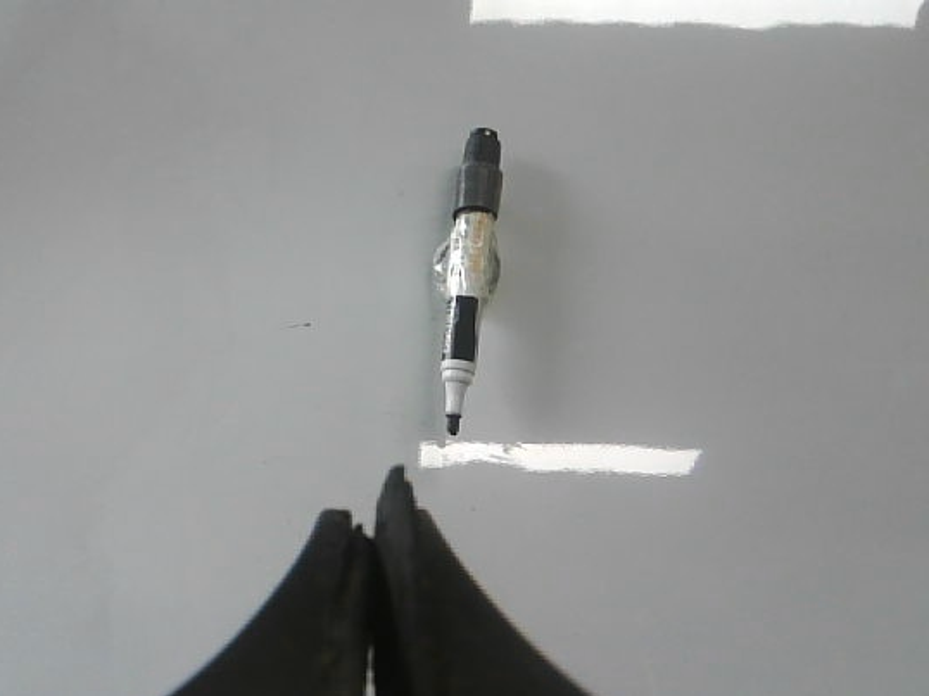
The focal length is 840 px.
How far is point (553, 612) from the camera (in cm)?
35.7
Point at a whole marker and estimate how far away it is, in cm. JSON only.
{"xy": [467, 278], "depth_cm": 35.6}
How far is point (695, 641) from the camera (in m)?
0.356
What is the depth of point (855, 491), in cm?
36.8
